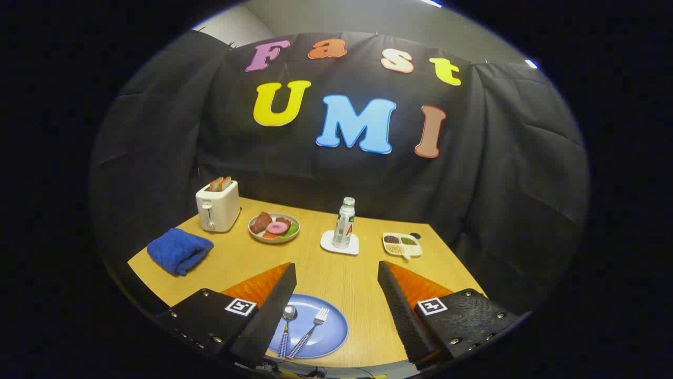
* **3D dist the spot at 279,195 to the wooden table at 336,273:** 60.7 cm.
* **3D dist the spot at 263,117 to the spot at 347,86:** 48.2 cm.
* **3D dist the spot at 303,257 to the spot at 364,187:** 49.4 cm.
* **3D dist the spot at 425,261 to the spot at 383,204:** 40.7 cm.
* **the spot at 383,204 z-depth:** 86.8 cm.
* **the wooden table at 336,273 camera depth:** 45.8 cm.
